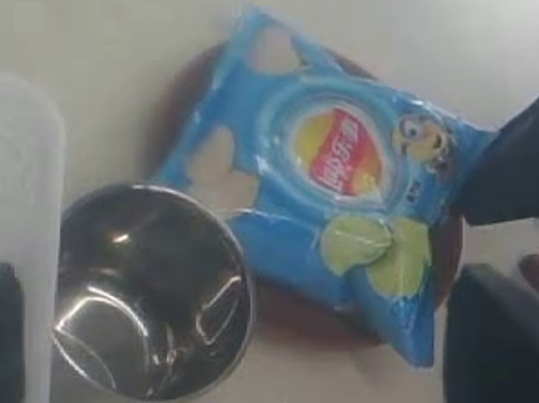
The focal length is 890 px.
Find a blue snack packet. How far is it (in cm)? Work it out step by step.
Position in the image: (329, 169)
Opposite edges: (195, 111), (427, 235)
Apparent size = √((427 - 195)² + (235 - 111)²) = 263 px
Actual size ≈ 11.1 cm
Distance = focal length · actual size / apparent size = 890 · 11.1 / 263 = 37.6 cm
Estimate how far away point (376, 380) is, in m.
0.368
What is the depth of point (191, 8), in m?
0.434
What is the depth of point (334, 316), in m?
0.370
